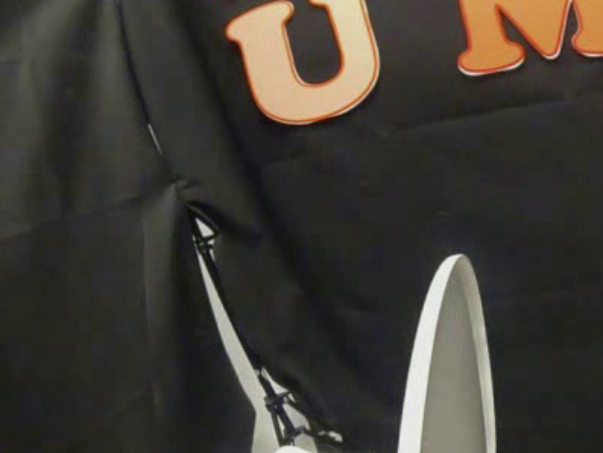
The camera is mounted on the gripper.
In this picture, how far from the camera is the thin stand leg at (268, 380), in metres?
Maybe 1.324 metres.

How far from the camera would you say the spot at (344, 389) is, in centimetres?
128.5 centimetres from the camera.

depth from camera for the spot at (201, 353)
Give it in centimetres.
Around 117.2 centimetres.

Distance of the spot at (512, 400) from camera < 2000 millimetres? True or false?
true

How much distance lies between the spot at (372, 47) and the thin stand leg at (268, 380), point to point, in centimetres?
Around 100.4 centimetres, point to point.

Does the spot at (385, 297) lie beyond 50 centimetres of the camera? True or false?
true

